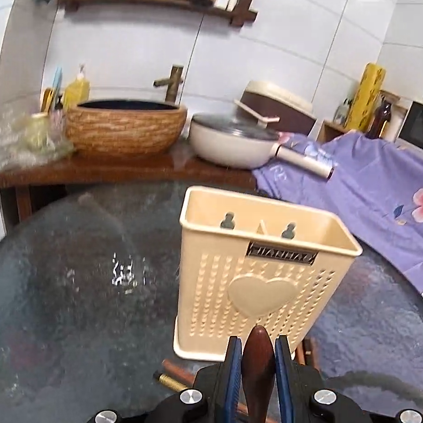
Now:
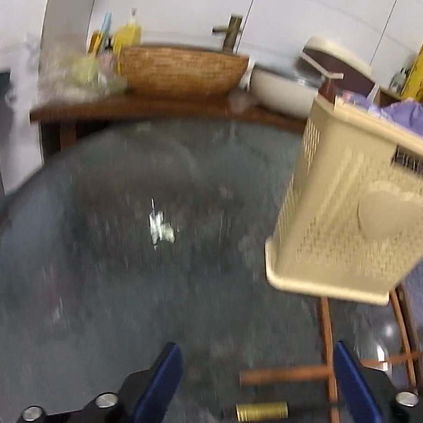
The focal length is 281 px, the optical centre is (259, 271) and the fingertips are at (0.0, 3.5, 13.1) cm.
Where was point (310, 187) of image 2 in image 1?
[184, 282]
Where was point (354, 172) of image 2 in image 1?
[215, 268]
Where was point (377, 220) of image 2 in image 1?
[251, 301]
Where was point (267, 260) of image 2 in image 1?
[175, 334]
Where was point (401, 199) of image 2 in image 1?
[269, 281]
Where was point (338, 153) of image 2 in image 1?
[197, 256]
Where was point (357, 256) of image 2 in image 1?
[245, 329]
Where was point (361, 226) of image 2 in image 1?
[237, 308]
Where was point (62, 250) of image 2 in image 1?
[25, 315]
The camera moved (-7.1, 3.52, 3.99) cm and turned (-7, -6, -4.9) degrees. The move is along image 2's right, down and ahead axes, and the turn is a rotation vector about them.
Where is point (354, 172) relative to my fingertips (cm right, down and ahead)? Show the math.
In image 1: (215, 268)
Lens distortion: too large to triangulate
Depth by eye ≈ 16.7 cm
Right of the camera ≈ 6.2 cm
Down from the camera ≈ -6.4 cm
From the fingertips = (right, down, depth) - fingertips = (6.2, -6.4, 16.7) - (0.0, 3.5, 13.1) = (6.2, -9.9, 3.6) cm
Would closing now pinch that exact spot? no
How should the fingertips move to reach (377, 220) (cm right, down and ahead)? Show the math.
In image 1: (251, 301)
Lens distortion: too large to triangulate
Depth by eye ≈ 19.5 cm
Right of the camera ≈ 8.8 cm
Down from the camera ≈ -3.8 cm
From the fingertips = (right, down, depth) - fingertips = (8.8, -3.8, 19.5) - (0.0, 3.5, 13.1) = (8.8, -7.3, 6.4) cm
Would closing now pinch that exact spot? no
